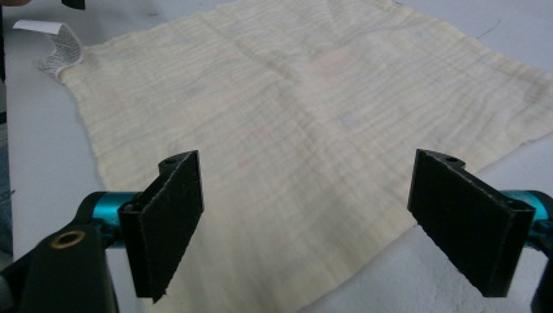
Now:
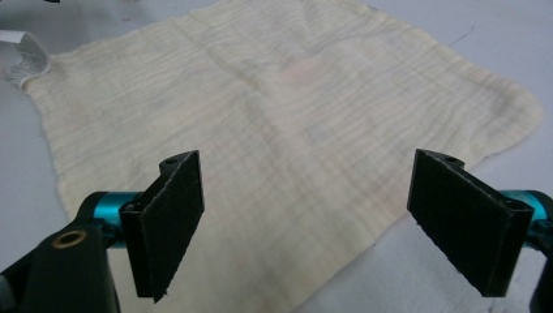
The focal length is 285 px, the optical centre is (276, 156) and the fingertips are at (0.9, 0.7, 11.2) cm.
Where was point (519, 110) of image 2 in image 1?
out of view
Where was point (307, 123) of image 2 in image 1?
[339, 110]
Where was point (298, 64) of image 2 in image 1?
[326, 55]
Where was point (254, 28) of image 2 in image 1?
[281, 21]
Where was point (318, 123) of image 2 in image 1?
[351, 110]
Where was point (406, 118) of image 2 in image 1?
[438, 106]
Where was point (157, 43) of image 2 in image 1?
[185, 36]
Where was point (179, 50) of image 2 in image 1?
[207, 42]
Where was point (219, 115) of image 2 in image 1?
[252, 102]
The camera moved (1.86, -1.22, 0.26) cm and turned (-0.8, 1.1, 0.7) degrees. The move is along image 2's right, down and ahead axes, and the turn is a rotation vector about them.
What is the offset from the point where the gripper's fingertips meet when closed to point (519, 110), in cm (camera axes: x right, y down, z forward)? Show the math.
Match in image 1: out of view, so can't triangulate
Depth ≈ 18.5 cm
Right of the camera ≈ 16.0 cm
Down from the camera ≈ -3.0 cm
From the fingertips = (right, down, depth) - fingertips = (16.0, -3.0, 18.5) - (0.9, 0.7, 11.2) = (15.1, -3.7, 7.3) cm
Is that point where the fingertips would close? no
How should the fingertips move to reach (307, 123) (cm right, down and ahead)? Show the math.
Match in image 1: (339, 110)
Lens distortion: small
Without the rotation = (339, 110) rotated by (0.8, -1.1, -0.7) degrees = (333, 105)
Disparity in x = 333 - 307 = 26 px
Pixels from centre = 333 - 276 = 57 px
Depth = (focal length × move right - pixels from centre × move ahead) / disparity = (285 × 1.86 - 57 × 0.26) / 26 = (530.1 - 14.82) / 26 = 515.28 / 26 = 19.8 cm
Right of the camera = (x - centre x) × depth / focal length = (307 - 276) × 19.8 / 285 = 2.2 cm
Down from the camera = (y - centre y) × depth / focal length = (123 - 156) × 19.8 / 285 = -2.3 cm
From the fingertips = (right, down, depth) - fingertips = (2.2, -2.3, 19.8) - (0.9, 0.7, 11.2) = (1.3, -3.0, 8.6) cm
Is that point where the fingertips would close? no
